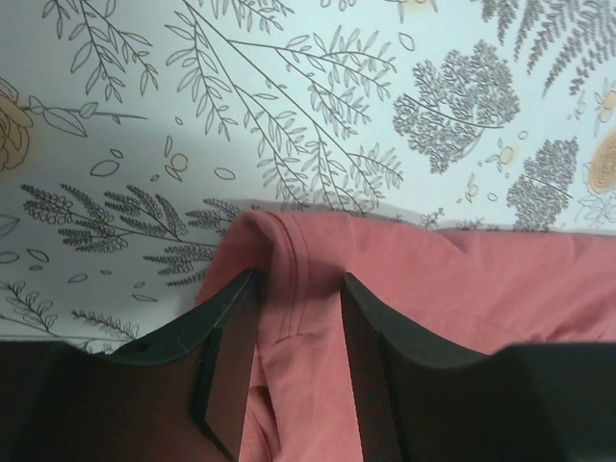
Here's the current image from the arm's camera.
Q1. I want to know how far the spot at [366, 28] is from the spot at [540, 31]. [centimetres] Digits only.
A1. 9.6

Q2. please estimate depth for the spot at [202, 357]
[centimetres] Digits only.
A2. 7.3

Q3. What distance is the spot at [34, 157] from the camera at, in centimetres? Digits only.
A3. 11.2

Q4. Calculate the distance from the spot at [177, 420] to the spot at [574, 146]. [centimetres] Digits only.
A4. 25.0

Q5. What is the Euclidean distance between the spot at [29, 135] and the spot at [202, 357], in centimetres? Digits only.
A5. 8.9

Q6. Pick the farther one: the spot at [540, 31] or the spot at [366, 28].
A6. spot at [540, 31]

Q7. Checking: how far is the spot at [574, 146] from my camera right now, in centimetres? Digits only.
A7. 21.6

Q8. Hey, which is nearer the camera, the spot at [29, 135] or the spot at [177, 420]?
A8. spot at [177, 420]

